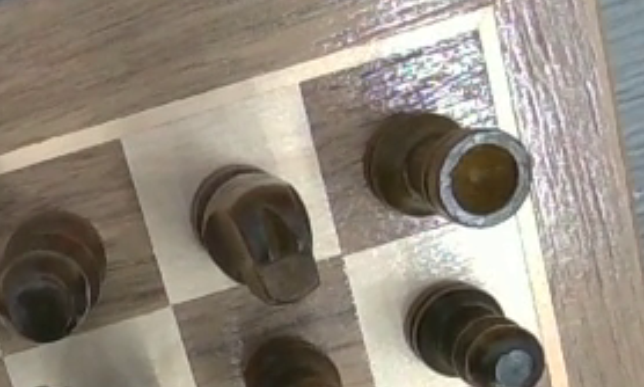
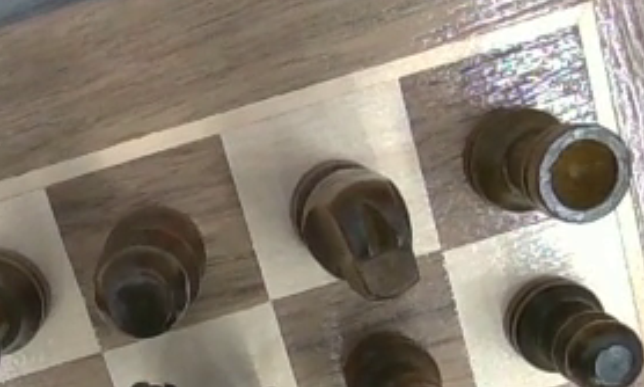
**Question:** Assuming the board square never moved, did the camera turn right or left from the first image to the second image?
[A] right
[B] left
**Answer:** [B] left

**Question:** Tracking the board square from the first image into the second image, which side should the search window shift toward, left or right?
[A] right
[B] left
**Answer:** [A] right

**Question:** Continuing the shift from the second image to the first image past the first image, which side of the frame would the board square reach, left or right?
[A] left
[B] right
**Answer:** [A] left

